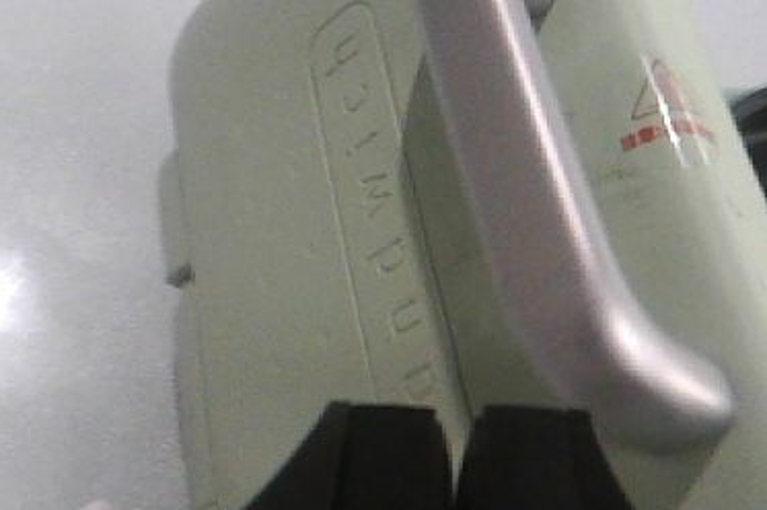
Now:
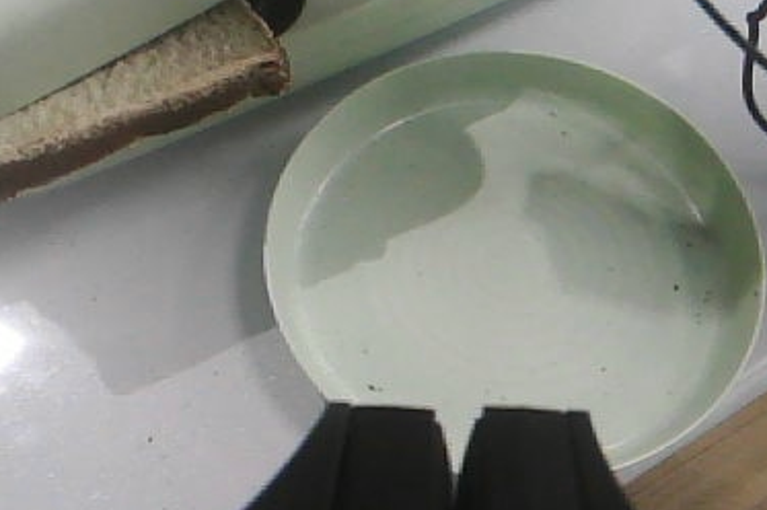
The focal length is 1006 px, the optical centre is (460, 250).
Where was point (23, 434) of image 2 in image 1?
out of view
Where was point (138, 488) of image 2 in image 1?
out of view
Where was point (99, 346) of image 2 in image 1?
out of view
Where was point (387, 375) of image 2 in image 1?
out of view
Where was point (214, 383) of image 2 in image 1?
out of view
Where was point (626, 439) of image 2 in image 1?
out of view
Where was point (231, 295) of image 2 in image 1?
out of view
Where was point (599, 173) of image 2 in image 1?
out of view
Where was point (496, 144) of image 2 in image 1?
out of view
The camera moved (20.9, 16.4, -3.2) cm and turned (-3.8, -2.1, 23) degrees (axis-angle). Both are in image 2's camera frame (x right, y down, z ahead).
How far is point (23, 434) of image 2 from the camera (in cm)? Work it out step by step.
In image 1: out of view, so can't triangulate
Depth ≈ 34.5 cm
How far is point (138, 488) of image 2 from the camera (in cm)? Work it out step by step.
In image 1: out of view, so can't triangulate
Depth ≈ 33.9 cm
